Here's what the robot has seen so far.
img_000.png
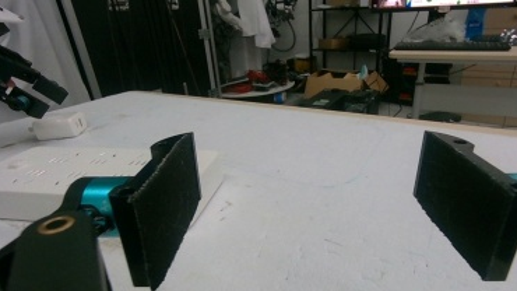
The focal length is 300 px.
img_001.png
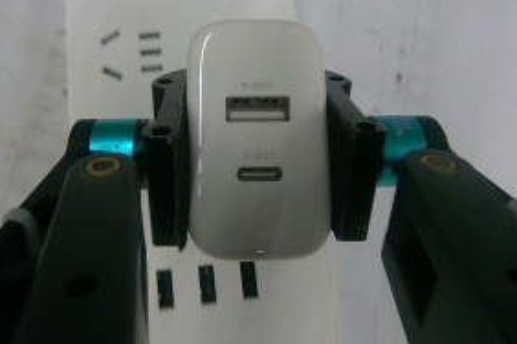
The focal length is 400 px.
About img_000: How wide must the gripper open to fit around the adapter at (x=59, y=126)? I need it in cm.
Around 3.7 centimeters.

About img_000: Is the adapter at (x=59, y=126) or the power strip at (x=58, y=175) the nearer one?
The power strip.

